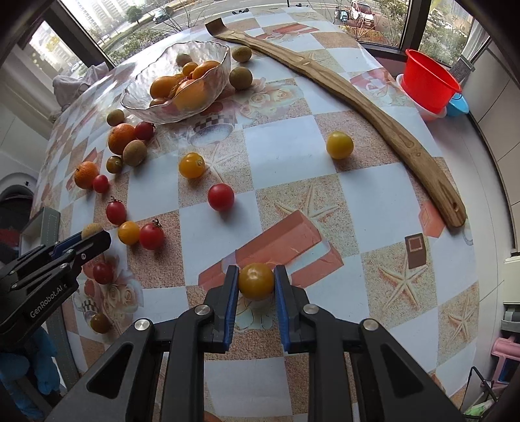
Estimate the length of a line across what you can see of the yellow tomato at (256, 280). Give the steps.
Real size ≈ 2.2 cm
Edges: (256, 262), (256, 300)
Apparent size = 300 - 262 = 38 px
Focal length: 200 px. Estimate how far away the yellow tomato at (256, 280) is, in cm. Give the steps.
Distance from the camera = focal length · real size / apparent size = 200 · 2.2 / 38 = 11.6 cm
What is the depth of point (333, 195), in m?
0.140
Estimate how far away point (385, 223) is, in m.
0.127
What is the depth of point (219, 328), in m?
0.069
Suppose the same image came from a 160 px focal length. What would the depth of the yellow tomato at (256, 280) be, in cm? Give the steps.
Distance from the camera = focal length · real size / apparent size = 160 · 2.2 / 38 = 9.3 cm
